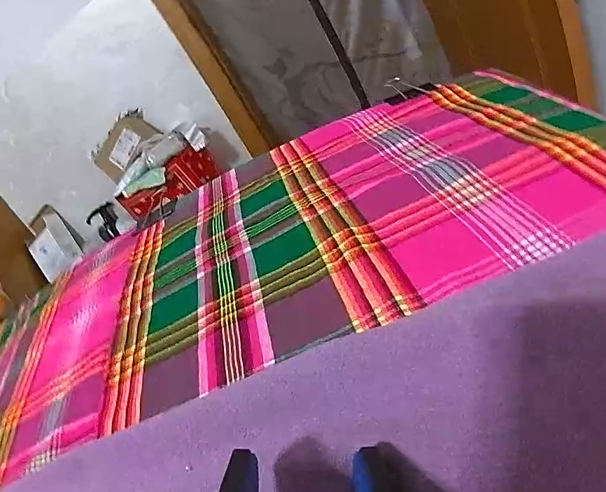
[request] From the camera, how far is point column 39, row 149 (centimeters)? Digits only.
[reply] 139.4
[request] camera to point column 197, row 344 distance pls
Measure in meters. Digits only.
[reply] 0.208
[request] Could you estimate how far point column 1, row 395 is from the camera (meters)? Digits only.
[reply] 0.294
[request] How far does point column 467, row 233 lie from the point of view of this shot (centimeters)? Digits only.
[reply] 18.3
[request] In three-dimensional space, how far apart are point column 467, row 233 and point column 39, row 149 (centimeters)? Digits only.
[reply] 166.1
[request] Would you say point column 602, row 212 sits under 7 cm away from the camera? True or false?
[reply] False.
